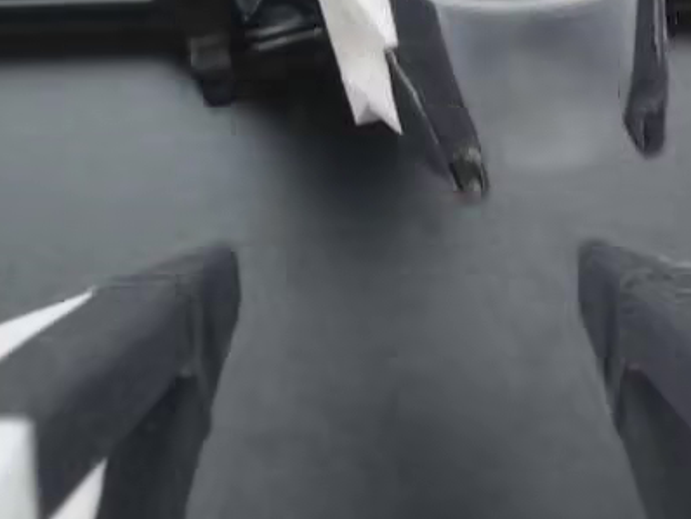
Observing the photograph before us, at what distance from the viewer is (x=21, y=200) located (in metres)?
0.481

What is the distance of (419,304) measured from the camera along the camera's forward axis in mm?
414

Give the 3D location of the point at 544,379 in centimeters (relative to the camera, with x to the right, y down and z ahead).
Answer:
(6.8, 4.1, 38.0)

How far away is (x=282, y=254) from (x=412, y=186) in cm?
6.7

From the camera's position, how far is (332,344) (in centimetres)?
40.1

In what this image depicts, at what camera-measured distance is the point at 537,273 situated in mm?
422

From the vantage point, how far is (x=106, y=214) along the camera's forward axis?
1.542ft

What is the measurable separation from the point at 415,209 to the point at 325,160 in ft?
0.176

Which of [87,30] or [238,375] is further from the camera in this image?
[87,30]

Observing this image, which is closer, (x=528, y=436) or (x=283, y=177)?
(x=528, y=436)

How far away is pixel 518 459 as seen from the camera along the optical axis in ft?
1.164

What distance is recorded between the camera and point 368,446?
36.4 cm

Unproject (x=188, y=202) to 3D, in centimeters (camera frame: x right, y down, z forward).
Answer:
(-6.6, -2.4, 47.2)

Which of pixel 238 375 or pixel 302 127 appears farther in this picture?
pixel 302 127

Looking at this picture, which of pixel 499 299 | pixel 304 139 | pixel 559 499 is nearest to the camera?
pixel 559 499

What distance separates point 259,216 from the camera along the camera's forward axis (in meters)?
0.461

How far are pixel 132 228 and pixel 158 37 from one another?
16.2 centimetres

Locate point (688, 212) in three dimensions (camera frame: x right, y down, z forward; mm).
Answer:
(140, -19, 444)

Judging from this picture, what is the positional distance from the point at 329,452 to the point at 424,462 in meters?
0.031

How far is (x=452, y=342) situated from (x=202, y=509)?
0.106m

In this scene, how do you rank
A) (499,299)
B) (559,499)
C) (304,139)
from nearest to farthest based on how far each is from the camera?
1. (559,499)
2. (499,299)
3. (304,139)

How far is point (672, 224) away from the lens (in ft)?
1.438

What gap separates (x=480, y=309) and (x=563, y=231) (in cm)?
5.7
